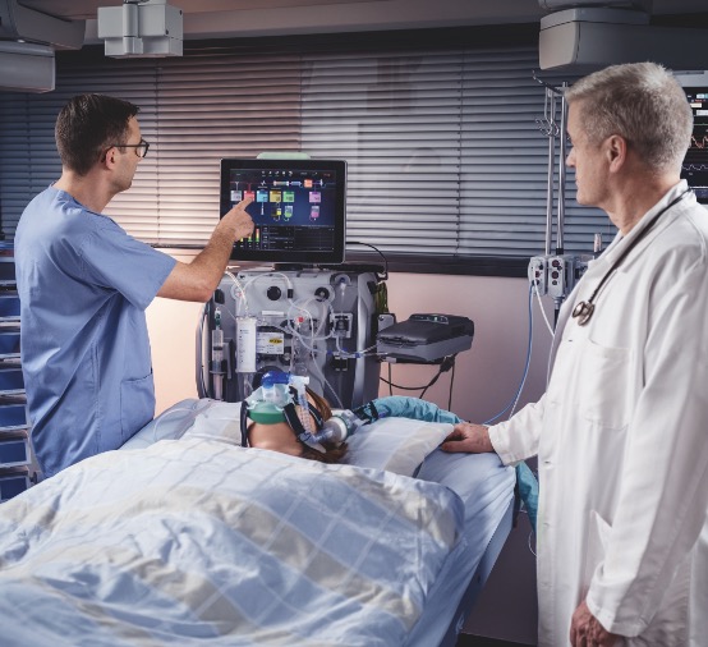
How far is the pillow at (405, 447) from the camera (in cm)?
237.7
